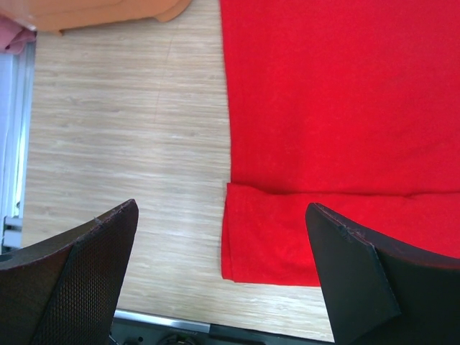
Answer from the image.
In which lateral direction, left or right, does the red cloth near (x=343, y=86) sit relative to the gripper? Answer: Going by the photo, right.
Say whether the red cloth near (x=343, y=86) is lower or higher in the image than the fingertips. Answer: The red cloth near (x=343, y=86) is higher in the image.
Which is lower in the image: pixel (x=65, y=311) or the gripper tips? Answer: Pixel (x=65, y=311) is lower in the image.
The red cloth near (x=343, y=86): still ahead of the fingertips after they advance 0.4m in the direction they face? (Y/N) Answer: N.
